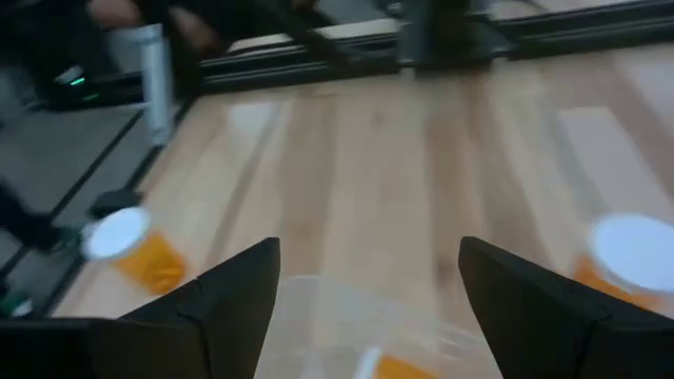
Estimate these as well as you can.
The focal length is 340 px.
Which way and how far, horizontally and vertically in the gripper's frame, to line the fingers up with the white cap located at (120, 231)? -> The sideways and vertical offset from the gripper's axis to the white cap located at (120, 231) is 169mm left and 57mm down.
